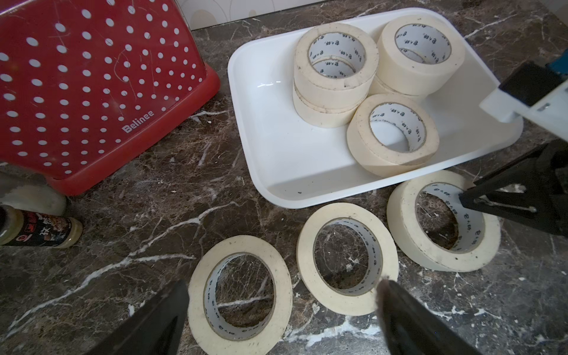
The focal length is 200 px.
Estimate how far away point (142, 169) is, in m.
0.309
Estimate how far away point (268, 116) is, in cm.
33.4
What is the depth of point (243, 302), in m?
0.247
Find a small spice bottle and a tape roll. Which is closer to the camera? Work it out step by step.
Small spice bottle: pixel (46, 227), depth ~ 23.5 cm
Tape roll: pixel (353, 301), depth ~ 21.4 cm
Depths: 21.4 < 23.5
Answer: tape roll
